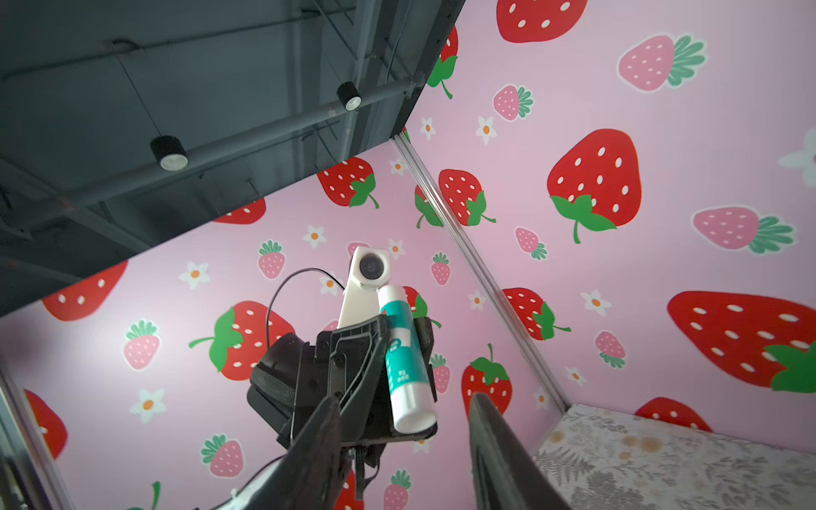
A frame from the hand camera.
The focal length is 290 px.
Determine how far the end effector tips are from the label. No need to be exact.
=> 2 inches.
Approach-axis distance from fingertips to the glue stick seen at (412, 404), please. No need to be exact.
=> 1 inch.
